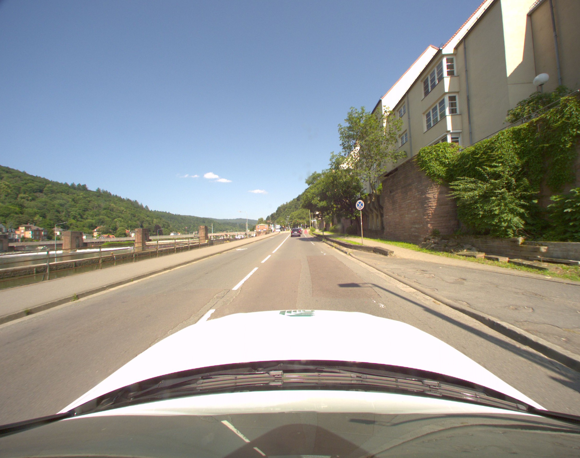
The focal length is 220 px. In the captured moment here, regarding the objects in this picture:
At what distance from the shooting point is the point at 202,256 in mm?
14054

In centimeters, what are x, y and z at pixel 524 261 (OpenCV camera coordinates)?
(672, 98, 633)

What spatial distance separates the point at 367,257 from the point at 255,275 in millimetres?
5878

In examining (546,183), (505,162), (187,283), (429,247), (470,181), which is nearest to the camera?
(187,283)

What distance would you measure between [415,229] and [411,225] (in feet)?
1.65

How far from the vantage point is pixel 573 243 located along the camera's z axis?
607 cm

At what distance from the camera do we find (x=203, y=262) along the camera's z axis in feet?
39.7

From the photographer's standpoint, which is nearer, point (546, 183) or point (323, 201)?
point (546, 183)

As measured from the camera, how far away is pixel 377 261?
9.12 m

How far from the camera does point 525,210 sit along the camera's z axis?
7.67m

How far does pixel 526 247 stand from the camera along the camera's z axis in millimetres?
7170

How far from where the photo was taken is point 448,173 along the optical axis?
11652 mm

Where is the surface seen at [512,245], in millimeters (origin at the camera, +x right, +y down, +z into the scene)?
(7695, 614, 7626)

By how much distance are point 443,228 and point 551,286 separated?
25.8ft

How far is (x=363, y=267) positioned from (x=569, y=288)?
191 inches

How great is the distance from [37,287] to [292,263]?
27.7 feet

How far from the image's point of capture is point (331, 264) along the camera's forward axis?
9023 millimetres

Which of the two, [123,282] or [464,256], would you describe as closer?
[123,282]

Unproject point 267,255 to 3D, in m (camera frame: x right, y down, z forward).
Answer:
(-1.61, 1.65, 12.93)

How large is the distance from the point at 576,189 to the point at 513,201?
1.62 meters

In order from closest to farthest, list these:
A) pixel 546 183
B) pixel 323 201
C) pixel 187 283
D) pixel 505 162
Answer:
pixel 187 283 < pixel 546 183 < pixel 505 162 < pixel 323 201

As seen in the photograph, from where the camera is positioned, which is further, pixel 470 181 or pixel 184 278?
pixel 470 181

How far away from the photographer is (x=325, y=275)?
6.96m
